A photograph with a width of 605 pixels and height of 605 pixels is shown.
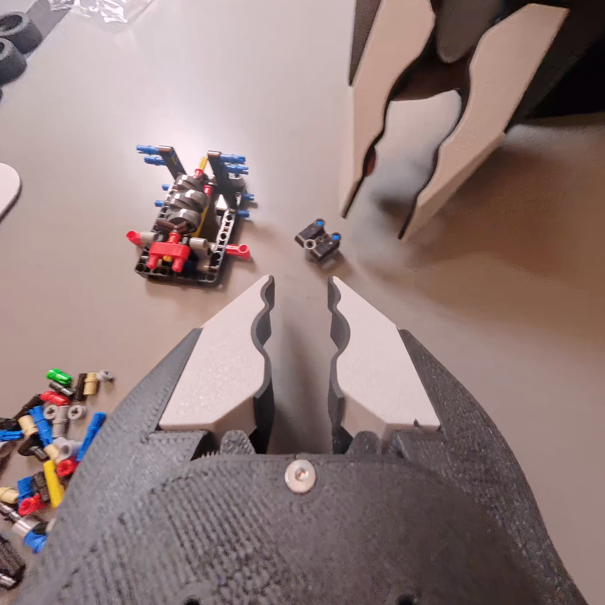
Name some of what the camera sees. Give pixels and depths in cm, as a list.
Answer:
- grey table (229, 81): 24.5 cm
- small black sub-assembly (318, 243): 17.0 cm

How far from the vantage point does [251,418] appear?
7.0 centimetres

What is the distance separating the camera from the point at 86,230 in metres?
0.191

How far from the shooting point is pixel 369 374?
3.02 inches

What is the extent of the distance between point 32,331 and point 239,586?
0.210m

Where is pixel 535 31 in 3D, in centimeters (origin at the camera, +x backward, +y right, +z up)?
(-10.2, 9.4, 10.9)

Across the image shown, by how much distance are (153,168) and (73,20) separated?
0.247 meters

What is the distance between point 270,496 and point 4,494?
0.592ft

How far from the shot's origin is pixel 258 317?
0.100 metres

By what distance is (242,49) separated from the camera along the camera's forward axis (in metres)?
0.262

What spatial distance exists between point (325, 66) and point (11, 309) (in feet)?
1.093

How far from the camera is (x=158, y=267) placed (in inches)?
6.64

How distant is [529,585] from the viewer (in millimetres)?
38

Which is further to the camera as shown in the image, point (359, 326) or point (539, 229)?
point (539, 229)

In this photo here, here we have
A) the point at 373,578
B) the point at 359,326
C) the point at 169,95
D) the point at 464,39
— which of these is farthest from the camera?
the point at 169,95

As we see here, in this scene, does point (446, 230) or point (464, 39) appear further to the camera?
point (446, 230)

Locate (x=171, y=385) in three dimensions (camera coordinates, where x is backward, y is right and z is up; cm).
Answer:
(-7.3, -3.7, -2.4)

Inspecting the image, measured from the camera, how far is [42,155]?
0.215 m
